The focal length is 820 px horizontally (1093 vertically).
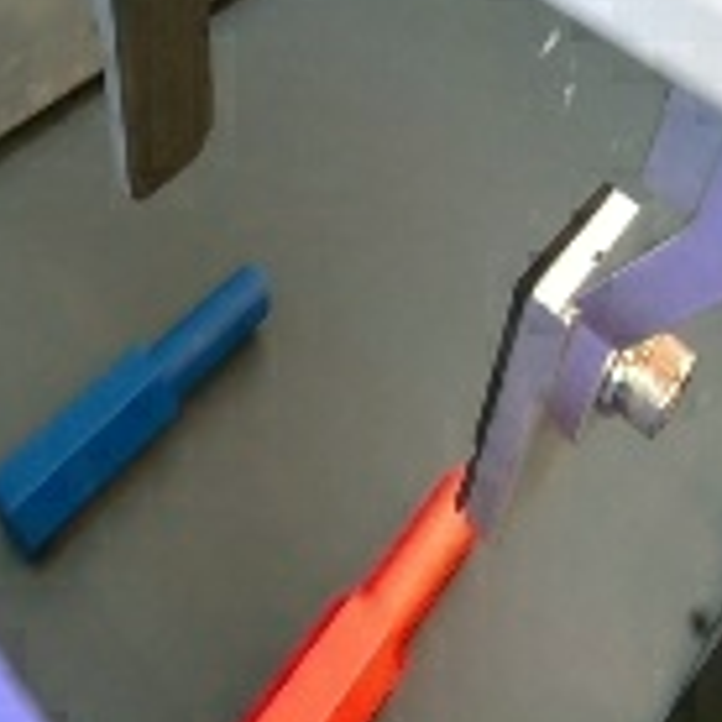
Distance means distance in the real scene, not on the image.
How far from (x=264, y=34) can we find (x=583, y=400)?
0.29 meters

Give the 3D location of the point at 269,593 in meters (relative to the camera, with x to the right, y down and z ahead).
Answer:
(-0.026, 0.049, 0.226)

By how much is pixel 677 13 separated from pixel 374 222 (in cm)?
24.5

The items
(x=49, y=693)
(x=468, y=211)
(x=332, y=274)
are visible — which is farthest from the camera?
(x=468, y=211)

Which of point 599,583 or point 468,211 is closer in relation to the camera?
point 599,583

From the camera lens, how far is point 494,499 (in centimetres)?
13.4

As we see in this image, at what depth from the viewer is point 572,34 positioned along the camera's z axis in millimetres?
393

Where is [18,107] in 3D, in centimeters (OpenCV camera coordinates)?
(-13.3, -7.4, 31.2)

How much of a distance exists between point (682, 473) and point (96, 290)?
197 mm

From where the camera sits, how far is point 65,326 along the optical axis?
0.885 feet

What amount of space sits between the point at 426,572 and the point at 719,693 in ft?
0.23

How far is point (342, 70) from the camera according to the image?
36.1cm

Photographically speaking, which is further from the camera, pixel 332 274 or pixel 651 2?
pixel 332 274

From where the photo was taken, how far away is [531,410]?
0.12m

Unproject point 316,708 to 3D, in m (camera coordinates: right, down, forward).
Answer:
(-0.010, 0.061, 0.189)

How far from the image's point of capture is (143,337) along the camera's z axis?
27.1 centimetres

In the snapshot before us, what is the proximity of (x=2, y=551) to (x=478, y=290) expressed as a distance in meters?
0.17

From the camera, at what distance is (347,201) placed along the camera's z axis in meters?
0.32

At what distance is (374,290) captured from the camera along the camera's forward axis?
0.29 metres

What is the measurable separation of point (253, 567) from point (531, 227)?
0.15m

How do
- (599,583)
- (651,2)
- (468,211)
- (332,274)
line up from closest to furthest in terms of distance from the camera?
1. (651,2)
2. (599,583)
3. (332,274)
4. (468,211)

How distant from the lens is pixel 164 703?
205 millimetres
